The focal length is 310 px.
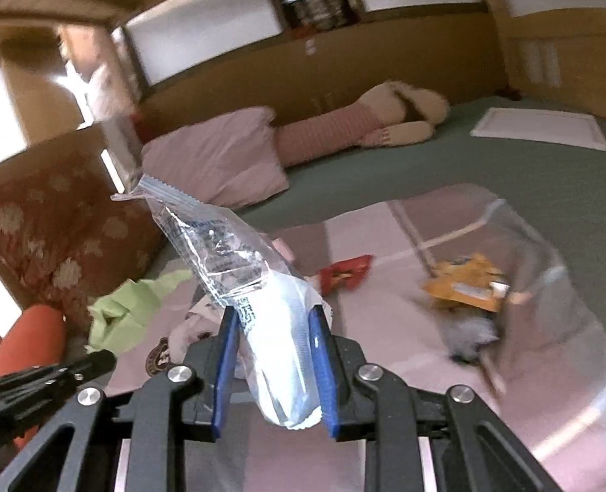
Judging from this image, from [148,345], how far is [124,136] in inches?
39.36

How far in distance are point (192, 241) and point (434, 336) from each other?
0.320 m

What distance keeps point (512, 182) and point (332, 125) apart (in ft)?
2.158

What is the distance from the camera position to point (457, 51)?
115.4 cm

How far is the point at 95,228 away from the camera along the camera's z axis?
2.006ft

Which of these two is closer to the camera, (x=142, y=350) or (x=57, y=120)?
(x=142, y=350)

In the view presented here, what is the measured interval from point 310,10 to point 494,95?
104.4 centimetres

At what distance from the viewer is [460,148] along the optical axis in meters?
0.802

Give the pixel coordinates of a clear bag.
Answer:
(230,257)

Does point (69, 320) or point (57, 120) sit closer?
point (69, 320)

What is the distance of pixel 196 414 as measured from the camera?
0.210 ft

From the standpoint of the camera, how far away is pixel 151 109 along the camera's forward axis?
126.1 centimetres

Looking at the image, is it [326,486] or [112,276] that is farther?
[112,276]

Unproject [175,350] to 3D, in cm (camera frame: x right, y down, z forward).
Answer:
(-18.0, 15.2, 39.7)

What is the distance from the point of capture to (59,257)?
1.696ft

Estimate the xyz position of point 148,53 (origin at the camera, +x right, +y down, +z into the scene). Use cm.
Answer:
(-75.6, -97.3, 118.1)

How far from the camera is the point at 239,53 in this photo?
3.953 feet

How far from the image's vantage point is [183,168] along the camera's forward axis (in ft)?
3.063
